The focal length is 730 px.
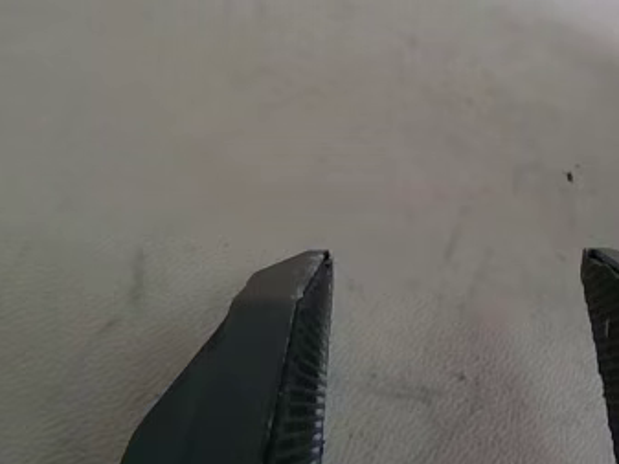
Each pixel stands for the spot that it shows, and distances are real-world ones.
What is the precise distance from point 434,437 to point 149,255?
5.2cm

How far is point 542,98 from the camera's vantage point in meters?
0.181

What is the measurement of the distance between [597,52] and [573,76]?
0.068 ft

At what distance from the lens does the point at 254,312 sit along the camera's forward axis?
0.086 m

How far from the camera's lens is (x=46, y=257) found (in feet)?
0.372

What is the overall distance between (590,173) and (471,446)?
0.084 metres

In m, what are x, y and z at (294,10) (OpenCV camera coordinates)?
(-0.003, -0.054, 0.175)

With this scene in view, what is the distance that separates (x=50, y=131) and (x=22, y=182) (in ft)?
0.040

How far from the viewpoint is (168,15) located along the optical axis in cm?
15.7

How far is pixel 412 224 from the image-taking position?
13.7 centimetres

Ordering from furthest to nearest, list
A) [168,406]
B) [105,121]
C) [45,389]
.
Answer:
[105,121] → [45,389] → [168,406]

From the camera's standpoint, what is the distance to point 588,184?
0.161 m

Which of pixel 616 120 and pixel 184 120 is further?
pixel 616 120

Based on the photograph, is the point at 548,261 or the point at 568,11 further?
the point at 568,11

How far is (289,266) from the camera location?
10.4 centimetres

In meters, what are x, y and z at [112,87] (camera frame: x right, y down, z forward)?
(-0.036, -0.027, 0.139)

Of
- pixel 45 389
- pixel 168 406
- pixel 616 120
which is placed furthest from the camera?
pixel 616 120

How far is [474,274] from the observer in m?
0.132

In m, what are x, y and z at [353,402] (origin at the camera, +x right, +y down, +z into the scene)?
(0.007, 0.025, 0.107)

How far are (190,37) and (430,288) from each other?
0.245 feet

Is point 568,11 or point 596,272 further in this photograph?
point 568,11

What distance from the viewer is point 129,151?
0.427 feet
